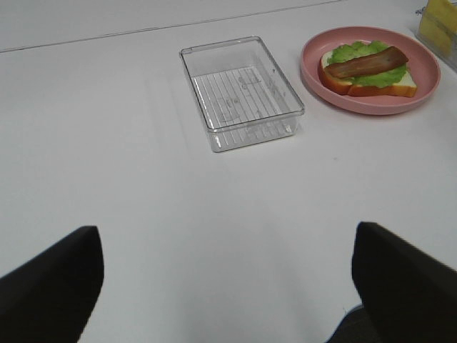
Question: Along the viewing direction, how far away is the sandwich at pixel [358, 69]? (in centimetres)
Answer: It's 53.6 centimetres away.

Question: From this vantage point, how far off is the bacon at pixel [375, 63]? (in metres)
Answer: I'd say 0.540 metres.

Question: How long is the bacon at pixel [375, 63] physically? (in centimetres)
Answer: 11.9 centimetres end to end.

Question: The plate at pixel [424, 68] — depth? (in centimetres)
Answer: Roughly 55.9 centimetres.

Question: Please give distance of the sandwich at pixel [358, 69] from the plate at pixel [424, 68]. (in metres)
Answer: roughly 0.115 metres

